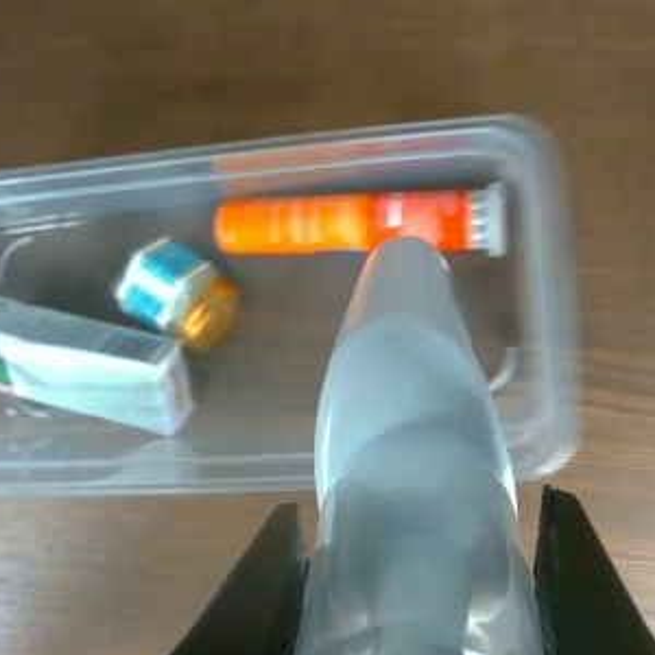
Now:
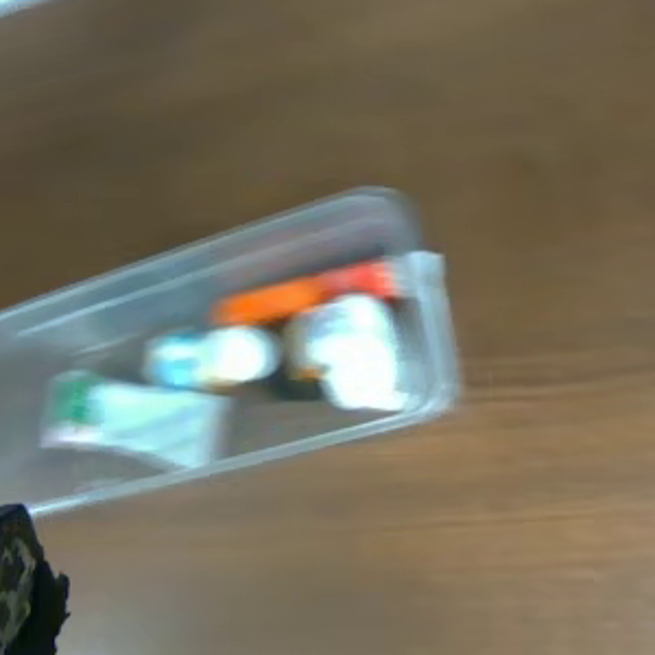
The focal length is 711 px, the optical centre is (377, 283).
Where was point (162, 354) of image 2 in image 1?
[132, 278]
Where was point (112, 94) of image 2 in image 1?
out of view
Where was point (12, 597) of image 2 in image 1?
on the gripper
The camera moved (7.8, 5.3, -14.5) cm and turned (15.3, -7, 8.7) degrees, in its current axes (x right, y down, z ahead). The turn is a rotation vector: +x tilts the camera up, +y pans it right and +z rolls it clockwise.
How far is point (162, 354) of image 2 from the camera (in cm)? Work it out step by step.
Match in image 1: (132, 278)
Lens distortion: small
Corrected for the turn = (132, 278) rotated by (-15.3, 7, -8.7) degrees = (235, 500)
Parallax in y = 500 - 354 = 146 px
Pixels from centre = 500 - 283 = 217 px
Depth = (focal length × move down - pixels from centre × move ahead) / parallax = (711 × 5.3 - 217 × (-14.5)) / 146 = (3768.3 - (-3146.5)) / 146 = 6914.8 / 146 = 47.4 cm
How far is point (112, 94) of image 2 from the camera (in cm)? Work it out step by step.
Match in image 1: out of view, so can't triangulate
Depth by eye ≈ 59.4 cm
